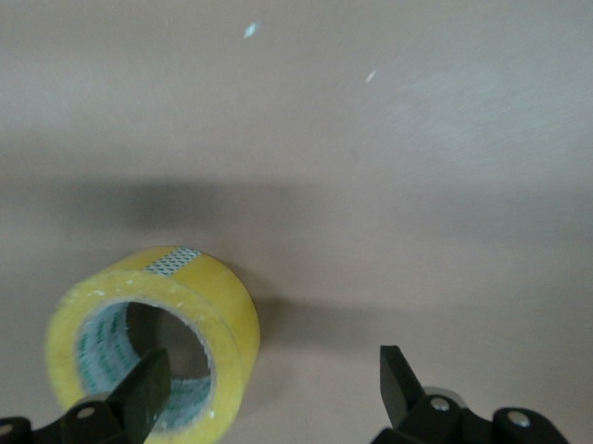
Up or down, going by the wrist camera, to point the end effector at the tape? Format: JSON
Answer:
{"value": "down"}
How far in front of the end effector tip, along its axis, is the tape? I need it in inches. Format: JSON
Answer:
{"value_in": 1.0}
The tape right of the gripper? Format: JSON
Answer:
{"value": false}
